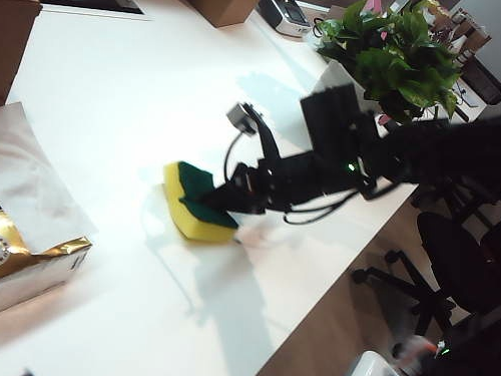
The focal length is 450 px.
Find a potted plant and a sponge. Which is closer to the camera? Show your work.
Potted plant: at (405, 69), depth ~ 79.9 cm
Sponge: at (186, 182), depth ~ 54.3 cm
Comparison: 54.3 < 79.9
Closer: sponge
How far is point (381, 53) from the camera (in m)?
0.792
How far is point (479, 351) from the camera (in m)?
0.478
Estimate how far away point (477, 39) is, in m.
2.674
